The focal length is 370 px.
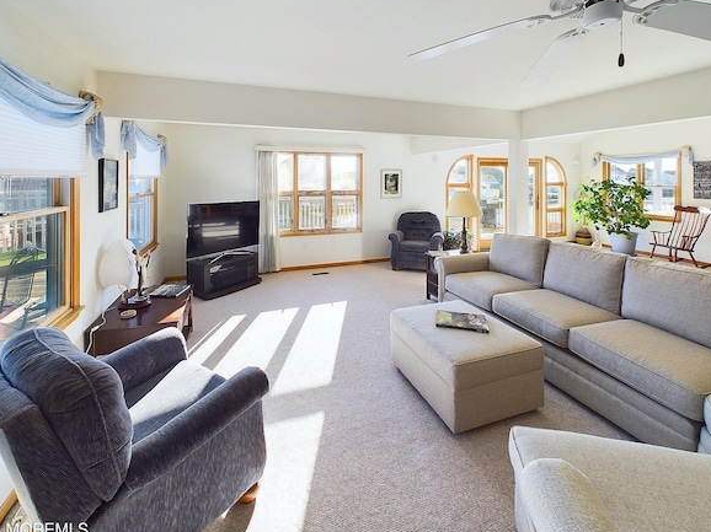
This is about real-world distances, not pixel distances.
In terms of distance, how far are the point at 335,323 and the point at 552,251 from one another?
2.30m

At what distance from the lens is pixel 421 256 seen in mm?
6636

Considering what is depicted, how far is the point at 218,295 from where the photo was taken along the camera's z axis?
508cm

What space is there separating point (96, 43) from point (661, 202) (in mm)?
9197

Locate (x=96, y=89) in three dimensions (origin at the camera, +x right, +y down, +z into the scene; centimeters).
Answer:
(-214, -147, 297)

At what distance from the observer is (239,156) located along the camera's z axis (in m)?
6.11

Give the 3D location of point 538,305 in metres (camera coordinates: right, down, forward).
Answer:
(1.43, 0.31, 2.97)

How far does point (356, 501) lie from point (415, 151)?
259 inches

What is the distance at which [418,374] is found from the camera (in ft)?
8.41

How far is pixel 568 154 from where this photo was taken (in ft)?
28.7

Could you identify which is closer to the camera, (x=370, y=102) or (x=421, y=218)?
(x=370, y=102)

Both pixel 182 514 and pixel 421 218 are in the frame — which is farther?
pixel 421 218

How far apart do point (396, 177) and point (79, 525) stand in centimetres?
697

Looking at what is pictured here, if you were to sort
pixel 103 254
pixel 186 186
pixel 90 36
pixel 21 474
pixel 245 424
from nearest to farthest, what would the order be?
pixel 21 474 < pixel 245 424 < pixel 90 36 < pixel 103 254 < pixel 186 186

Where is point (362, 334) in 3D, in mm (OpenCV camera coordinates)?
(65, 700, 3789)

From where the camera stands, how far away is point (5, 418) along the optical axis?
982mm

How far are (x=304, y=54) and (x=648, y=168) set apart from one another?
26.0 ft

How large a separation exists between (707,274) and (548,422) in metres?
1.32

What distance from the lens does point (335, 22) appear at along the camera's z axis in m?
2.16

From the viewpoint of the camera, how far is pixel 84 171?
253 centimetres

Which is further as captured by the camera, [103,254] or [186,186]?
[186,186]

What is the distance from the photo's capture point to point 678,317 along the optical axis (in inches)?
92.8

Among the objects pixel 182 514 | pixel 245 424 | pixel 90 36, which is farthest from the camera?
pixel 90 36
